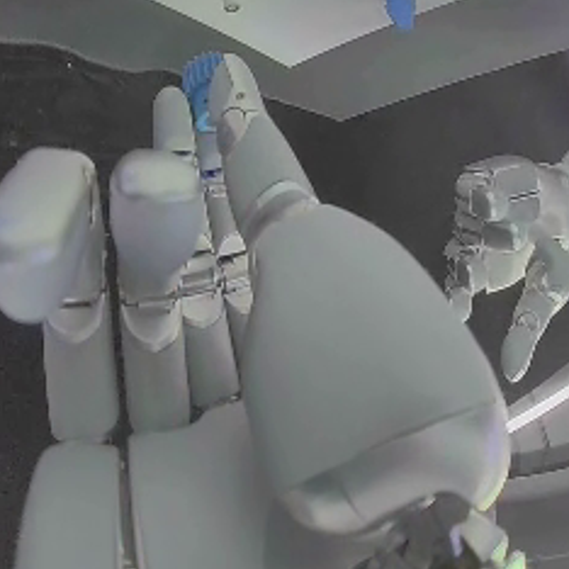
Query: What's the depth of point x=400, y=71 in this frame, in meters? Round it. Number only.
Result: 0.40
Query: What's the depth of point x=54, y=1 in this frame, in meters? Round it. Number only.
Result: 0.11
Query: What's the depth of point x=125, y=42 in this frame, in meters? Round it. Number only.
Result: 0.17
Query: What's the depth of point x=538, y=375 in this frame, in meters? Round it. Number only.
Result: 1.12
Query: What's the depth of point x=154, y=40 in this frame, in meters? Round it. Number only.
Result: 0.18
Query: What's the depth of point x=103, y=30 in this frame, in meters? Round it. Number only.
Result: 0.15
Query: Estimate how far from the lens point x=93, y=23 is. In meters, please. Round it. Number only.
Result: 0.14
